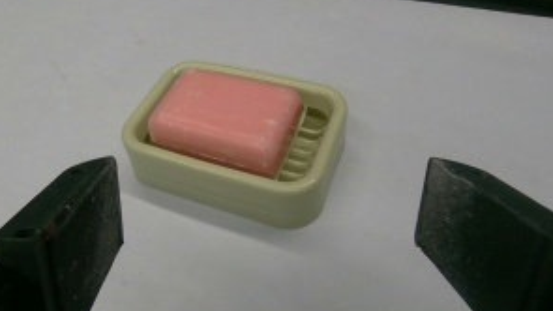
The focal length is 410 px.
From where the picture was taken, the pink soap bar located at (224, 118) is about 22.2 cm away.
